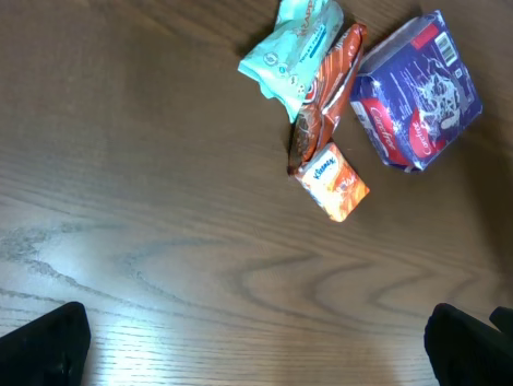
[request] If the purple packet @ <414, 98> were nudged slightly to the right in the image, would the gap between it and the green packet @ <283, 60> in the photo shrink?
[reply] No
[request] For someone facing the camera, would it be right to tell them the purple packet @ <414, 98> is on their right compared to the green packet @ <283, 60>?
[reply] No
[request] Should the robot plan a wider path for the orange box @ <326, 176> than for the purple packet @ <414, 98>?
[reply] No
